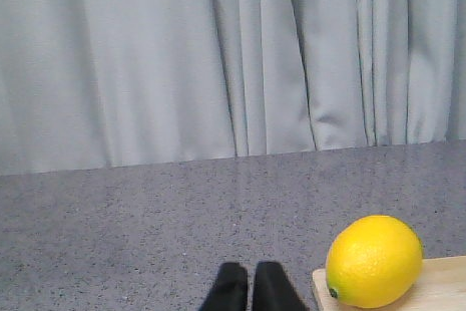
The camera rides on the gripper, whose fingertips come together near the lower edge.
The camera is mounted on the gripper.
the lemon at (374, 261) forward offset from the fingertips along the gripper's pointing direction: 0.227 m
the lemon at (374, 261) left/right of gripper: right
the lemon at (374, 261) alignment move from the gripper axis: 0.097 m to the right, 0.135 m down
